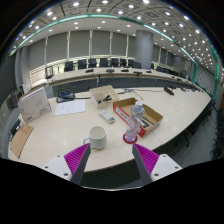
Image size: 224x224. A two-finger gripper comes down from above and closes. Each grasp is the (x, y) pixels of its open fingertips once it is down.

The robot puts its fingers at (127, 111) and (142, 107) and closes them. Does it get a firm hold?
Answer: Yes

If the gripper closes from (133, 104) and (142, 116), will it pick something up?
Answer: Yes

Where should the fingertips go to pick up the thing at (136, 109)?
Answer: [[126, 109], [144, 108]]

